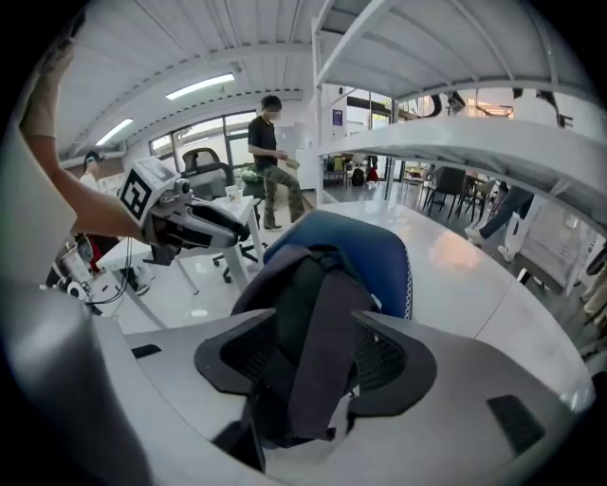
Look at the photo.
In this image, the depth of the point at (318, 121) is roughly 70 cm.
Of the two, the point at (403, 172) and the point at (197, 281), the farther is the point at (403, 172).
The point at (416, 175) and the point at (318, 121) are 577 cm apart.
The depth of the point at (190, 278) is 108 cm.
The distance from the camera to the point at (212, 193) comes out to 93 cm.
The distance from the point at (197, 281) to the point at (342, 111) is 500 cm.
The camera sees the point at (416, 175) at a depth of 442 cm.
